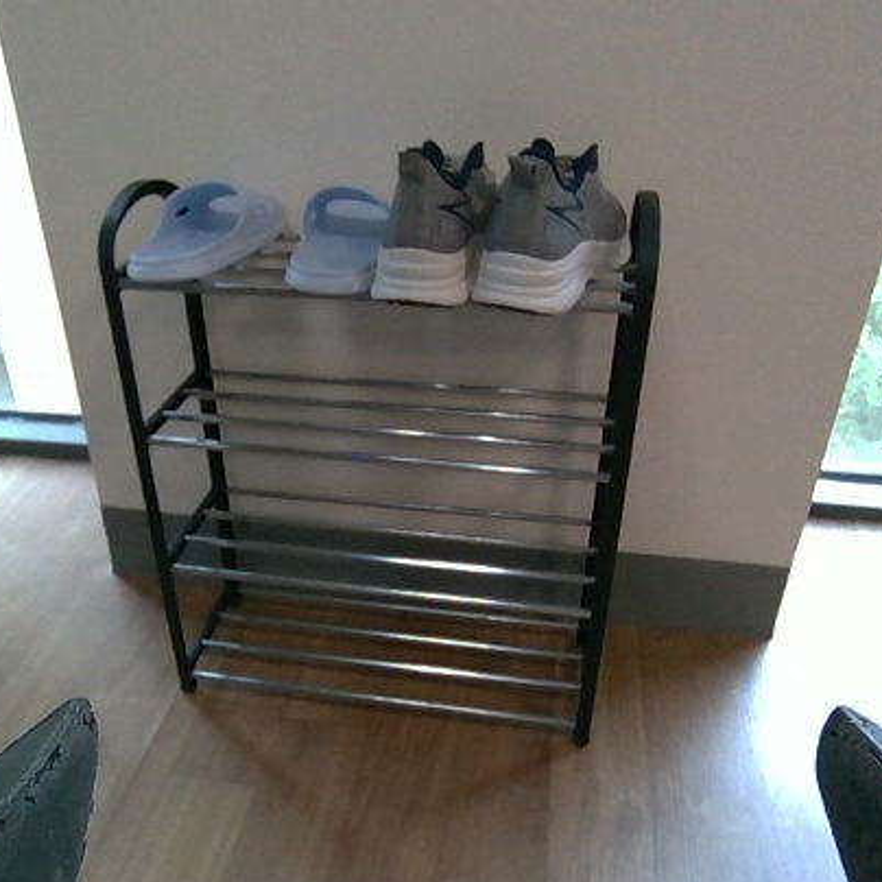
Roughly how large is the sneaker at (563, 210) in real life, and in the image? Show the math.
Real size ≈ 13.5 cm
Opposite edges: (541, 311), (575, 157)
Size in the image = √((575 − 541)² + (311 − 157)²) = 158 px
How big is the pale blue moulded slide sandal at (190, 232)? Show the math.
Real size ≈ 15.5 cm
Opposite edges: (129, 260), (271, 197)
Size in the image = √((271 − 129)² + (260 − 197)²) = 155 px
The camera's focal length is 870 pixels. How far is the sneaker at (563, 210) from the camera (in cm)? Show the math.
Depth = focal length × real size ÷ size in the image = 870 × 13.5 ÷ 158 = 74.3 cm
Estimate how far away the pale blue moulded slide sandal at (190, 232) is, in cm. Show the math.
Depth = focal length × real size ÷ size in the image = 870 × 15.5 ÷ 155 = 87.0 cm
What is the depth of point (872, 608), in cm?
118.8
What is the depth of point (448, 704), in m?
1.050
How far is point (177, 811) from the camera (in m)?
0.929
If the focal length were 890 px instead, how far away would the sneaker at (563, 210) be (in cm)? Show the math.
Depth = focal length × real size ÷ size in the image = 890 × 13.5 ÷ 158 = 76.0 cm
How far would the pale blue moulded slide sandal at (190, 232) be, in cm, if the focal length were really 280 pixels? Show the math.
Depth = focal length × real size ÷ size in the image = 280 × 15.5 ÷ 155 = 28.0 cm
